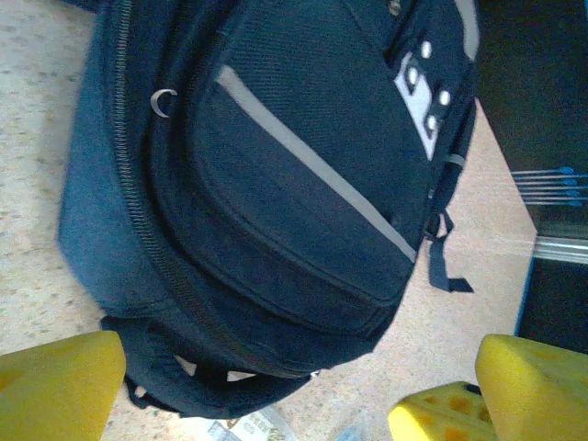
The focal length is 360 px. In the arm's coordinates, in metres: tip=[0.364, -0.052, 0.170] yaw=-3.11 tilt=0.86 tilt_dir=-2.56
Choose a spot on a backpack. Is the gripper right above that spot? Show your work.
Backpack: at (268, 152)
Spot straight below the gripper: (157, 288)
Error right in the picture ≈ 0.063 m
Error up in the picture ≈ 0.065 m
Picture right, in the arm's axes = (cos(yaw), sin(yaw)) = (cos(-3.11), sin(-3.11)) = (-1.000, -0.032)
Picture up, in the arm's axes = (-sin(yaw), cos(yaw)) = (0.032, -1.000)
Move = error right × picture right + error up × picture up = 0.063 × (-1.000, -0.032) + 0.065 × (0.032, -1.000) = (-0.061, -0.067) m
Target = tip + move = (0.364, -0.052) + (-0.061, -0.067) = (0.303, -0.119) m
Distance to move = √((-0.061)² + (-0.067)²) = 0.091 m
Lined up (within 0.02 m)? 0.091 ≥ 0.02, so no
